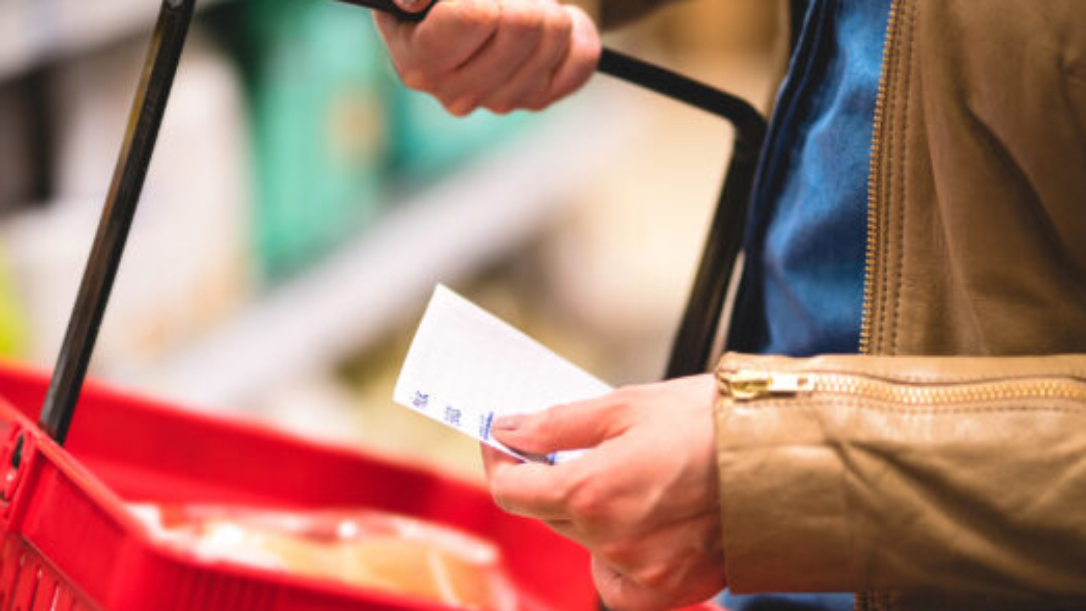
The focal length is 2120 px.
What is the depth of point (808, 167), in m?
1.10
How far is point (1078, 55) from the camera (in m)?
0.95
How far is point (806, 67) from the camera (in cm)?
110.2
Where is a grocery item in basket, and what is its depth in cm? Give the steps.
Position in the image: (347, 549)
Edges: (131, 508), (509, 582)
Size in pixels = √((509 − 131)² + (582 − 508)²) = 385 px
Physical size ≈ 21.8 cm
Depth = focal length × physical size ÷ size in pixels = 2120 × 21.8 ÷ 385 = 120.0 cm
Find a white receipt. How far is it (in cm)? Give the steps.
Position in the image: (484, 373)
Edges: (410, 350), (611, 389)
Size in pixels = √((611 − 410)² + (389 − 350)²) = 205 px
Physical size ≈ 9.6 cm
Depth = focal length × physical size ÷ size in pixels = 2120 × 9.6 ÷ 205 = 99.3 cm
